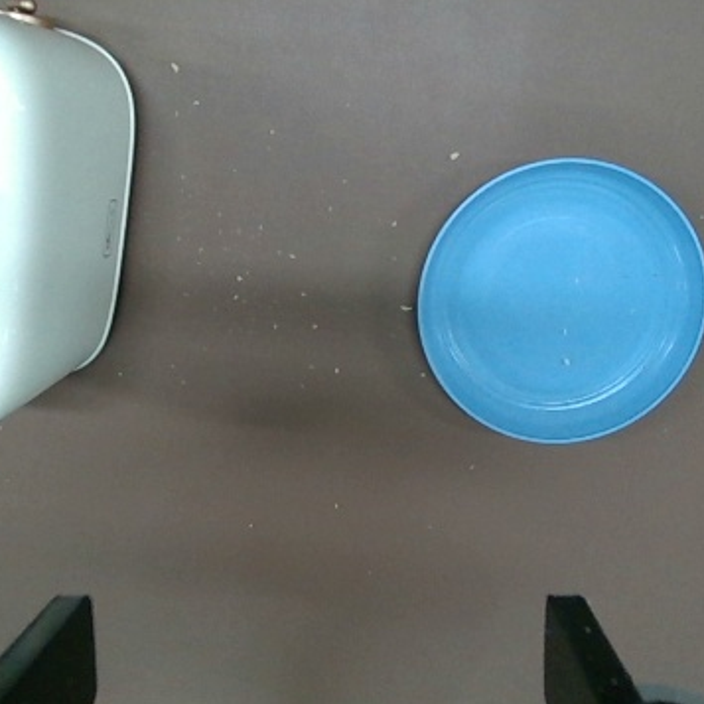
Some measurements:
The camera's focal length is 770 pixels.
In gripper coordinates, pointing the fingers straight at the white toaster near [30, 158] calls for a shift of 15.8 cm left and 12.4 cm up.
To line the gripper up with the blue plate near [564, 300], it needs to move 14.6 cm right.
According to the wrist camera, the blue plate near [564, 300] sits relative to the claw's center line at 4.5 cm up.
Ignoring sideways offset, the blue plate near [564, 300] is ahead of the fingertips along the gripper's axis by 37.9 cm.
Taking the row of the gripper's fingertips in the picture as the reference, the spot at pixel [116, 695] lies below it.
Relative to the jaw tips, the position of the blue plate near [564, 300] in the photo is higher.
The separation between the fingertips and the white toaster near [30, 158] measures 29.8 cm.
